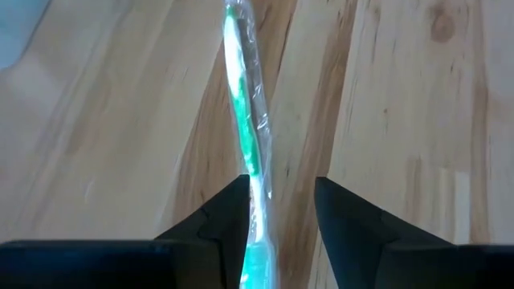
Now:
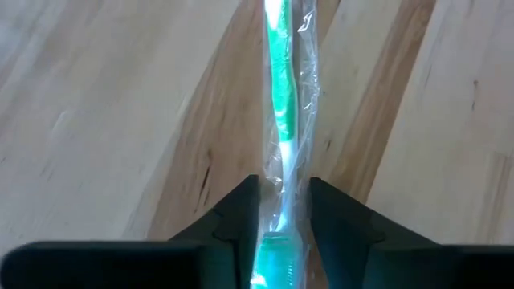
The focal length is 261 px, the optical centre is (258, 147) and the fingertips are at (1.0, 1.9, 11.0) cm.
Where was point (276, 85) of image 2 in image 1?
[242, 137]
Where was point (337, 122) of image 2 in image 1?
[291, 155]
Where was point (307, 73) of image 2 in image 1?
[262, 127]
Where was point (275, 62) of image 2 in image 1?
[240, 120]
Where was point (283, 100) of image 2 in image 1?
[248, 148]
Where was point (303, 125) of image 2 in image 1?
[264, 163]
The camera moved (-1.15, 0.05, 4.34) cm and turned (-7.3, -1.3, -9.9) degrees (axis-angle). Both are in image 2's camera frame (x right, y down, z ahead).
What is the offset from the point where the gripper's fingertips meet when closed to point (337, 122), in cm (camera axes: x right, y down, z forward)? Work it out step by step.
Match in image 1: (291, 155)
Lens distortion: small
Corrected for the turn = (291, 155) rotated by (7.3, 1.3, 9.9) degrees = (298, 128)
Parallax in x = 298 - 337 = -39 px
Pixels from centre = 298 - 258 = 40 px
Depth = (focal length * move right - pixels from centre * move ahead) / parallax = (261 * (-1.15) - 40 * 4.34) / (-39) = (-300.15 - 173.6) / (-39) = -473.75 / (-39) = 12.1 cm
Right of the camera = (x - centre x) * depth / focal length = (337 - 258) * 12.1 / 261 = 3.7 cm
Down from the camera = (y - centre y) * depth / focal length = (122 - 147) * 12.1 / 261 = -1.2 cm
From the fingertips = (right, down, depth) - fingertips = (3.7, -1.2, 12.1) - (1.0, 1.9, 11.0) = (2.7, -3.1, 1.1) cm
Between the fingers? no
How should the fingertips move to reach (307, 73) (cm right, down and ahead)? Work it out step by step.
Match in image 1: (262, 127)
Lens distortion: small
Corrected for the turn = (262, 127) rotated by (7.3, 1.3, 9.9) degrees = (274, 95)
Parallax in x = 274 - 307 = -33 px
Pixels from centre = 274 - 258 = 16 px
Depth = (focal length * move right - pixels from centre * move ahead) / parallax = (261 * (-1.15) - 16 * 4.34) / (-33) = (-300.15 - 69.44) / (-33) = -369.59 / (-33) = 11.2 cm
Right of the camera = (x - centre x) * depth / focal length = (307 - 258) * 11.2 / 261 = 2.1 cm
Down from the camera = (y - centre y) * depth / focal length = (73 - 147) * 11.2 / 261 = -3.2 cm
From the fingertips = (right, down, depth) - fingertips = (2.1, -3.2, 11.2) - (1.0, 1.9, 11.0) = (1.1, -5.1, 0.2) cm
Between the fingers? no
